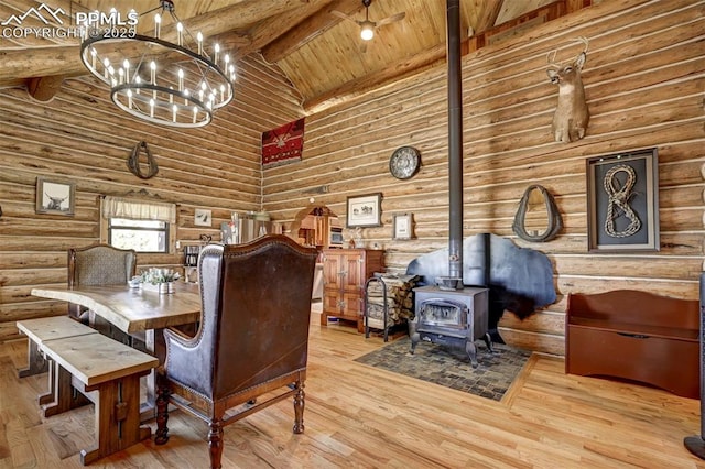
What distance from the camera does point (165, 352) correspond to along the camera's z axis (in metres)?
2.12

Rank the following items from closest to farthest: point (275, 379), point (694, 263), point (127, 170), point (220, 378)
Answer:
1. point (220, 378)
2. point (275, 379)
3. point (694, 263)
4. point (127, 170)

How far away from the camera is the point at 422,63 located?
19.9ft

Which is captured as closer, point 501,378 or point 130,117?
point 501,378

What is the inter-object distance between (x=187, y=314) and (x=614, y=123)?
4.59 meters

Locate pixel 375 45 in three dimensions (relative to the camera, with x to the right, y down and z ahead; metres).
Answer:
(0.45, -3.77, 6.30)

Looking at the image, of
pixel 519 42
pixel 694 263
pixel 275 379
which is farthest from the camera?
pixel 519 42

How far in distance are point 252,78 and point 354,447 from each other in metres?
7.72

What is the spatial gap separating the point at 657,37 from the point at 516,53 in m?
1.41

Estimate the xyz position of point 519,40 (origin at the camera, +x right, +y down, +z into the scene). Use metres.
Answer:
(2.23, -2.59, 4.21)

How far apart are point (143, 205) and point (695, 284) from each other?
754 centimetres

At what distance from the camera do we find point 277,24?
5586 mm

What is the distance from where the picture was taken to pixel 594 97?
3.66 meters

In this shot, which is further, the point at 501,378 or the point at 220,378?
the point at 501,378

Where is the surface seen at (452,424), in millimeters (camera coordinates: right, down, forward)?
(720, 1373, 2283)

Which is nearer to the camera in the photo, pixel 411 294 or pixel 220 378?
pixel 220 378

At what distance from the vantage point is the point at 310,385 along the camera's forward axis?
2.92m

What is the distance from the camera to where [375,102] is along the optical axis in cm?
563

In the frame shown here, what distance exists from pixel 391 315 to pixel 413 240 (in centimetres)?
127

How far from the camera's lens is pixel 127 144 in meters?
5.48

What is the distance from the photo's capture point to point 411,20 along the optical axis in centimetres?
570

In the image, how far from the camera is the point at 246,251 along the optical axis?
5.30 feet

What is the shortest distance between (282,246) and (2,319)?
506 centimetres
